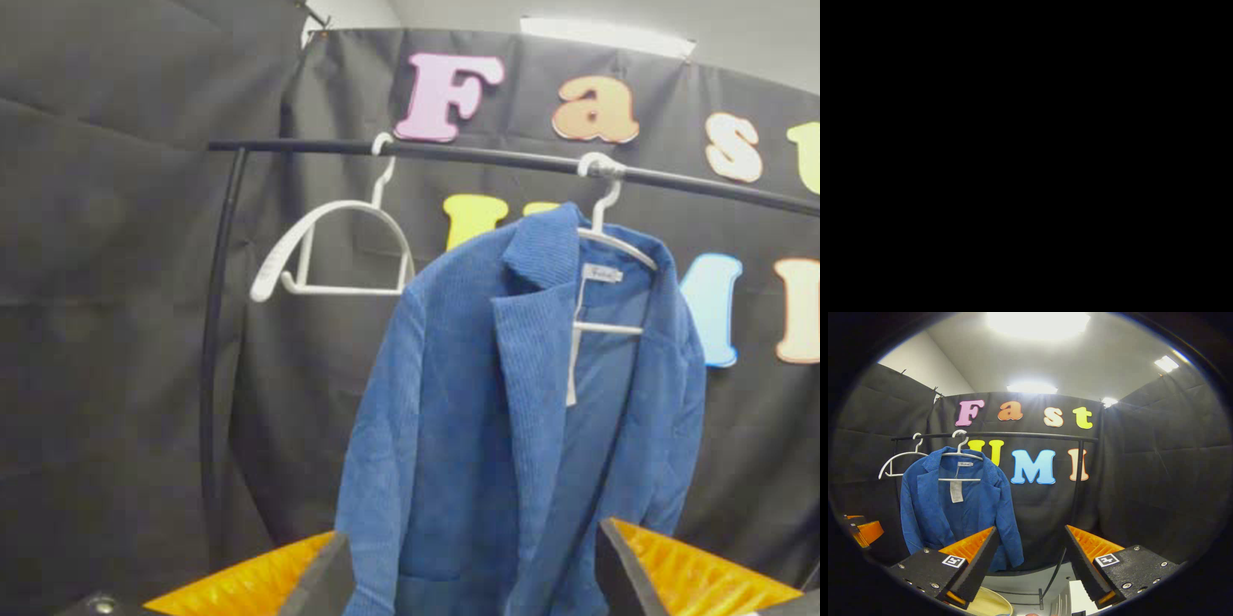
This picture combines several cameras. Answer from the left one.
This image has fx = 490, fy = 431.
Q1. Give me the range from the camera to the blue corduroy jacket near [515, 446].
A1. Somewhere near 324 millimeters.

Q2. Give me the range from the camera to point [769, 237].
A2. Somewhere near 857 millimeters.

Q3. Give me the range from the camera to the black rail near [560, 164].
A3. Somewhere near 448 millimeters.

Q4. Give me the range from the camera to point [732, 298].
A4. Somewhere near 880 millimeters.

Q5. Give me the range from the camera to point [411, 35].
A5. Somewhere near 1205 millimeters.

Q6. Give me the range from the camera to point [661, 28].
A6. Somewhere near 2211 millimeters.

